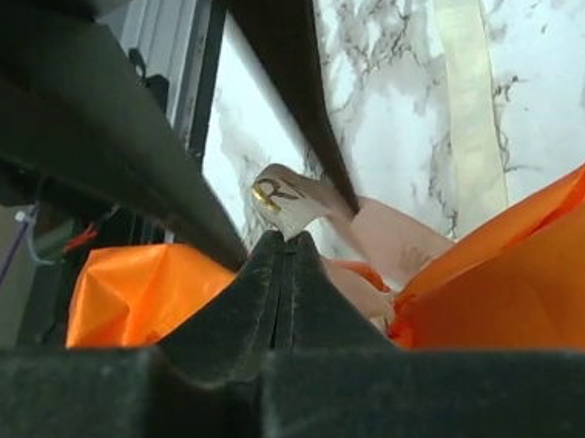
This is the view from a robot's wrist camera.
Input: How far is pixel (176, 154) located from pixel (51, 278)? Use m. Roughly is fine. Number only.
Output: 0.36
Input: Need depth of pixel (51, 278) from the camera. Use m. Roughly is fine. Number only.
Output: 0.47
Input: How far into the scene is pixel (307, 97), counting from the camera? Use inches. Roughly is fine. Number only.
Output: 5
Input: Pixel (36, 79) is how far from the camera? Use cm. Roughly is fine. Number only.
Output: 11
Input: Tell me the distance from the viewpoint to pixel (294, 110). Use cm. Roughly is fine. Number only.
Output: 13
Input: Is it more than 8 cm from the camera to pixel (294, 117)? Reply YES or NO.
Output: YES
